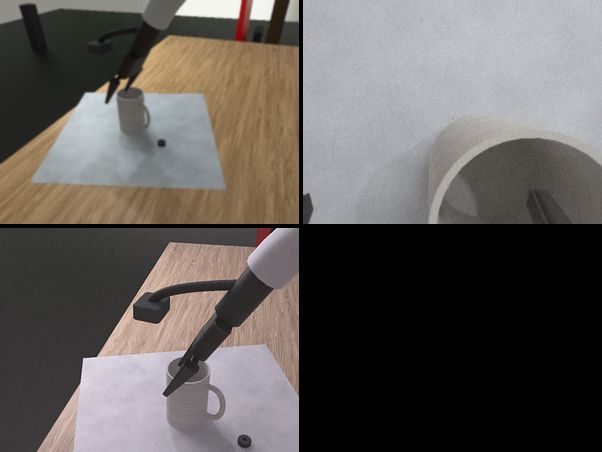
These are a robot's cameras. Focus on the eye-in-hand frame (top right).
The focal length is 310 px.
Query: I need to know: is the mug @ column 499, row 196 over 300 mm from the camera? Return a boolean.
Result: false
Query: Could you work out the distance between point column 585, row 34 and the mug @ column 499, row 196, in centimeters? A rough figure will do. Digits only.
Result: 13
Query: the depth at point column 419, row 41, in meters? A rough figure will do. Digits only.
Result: 0.23
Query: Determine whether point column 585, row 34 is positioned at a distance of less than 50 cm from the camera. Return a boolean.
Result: true
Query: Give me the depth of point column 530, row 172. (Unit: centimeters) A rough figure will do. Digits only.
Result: 23
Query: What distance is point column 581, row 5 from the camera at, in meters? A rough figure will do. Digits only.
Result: 0.23
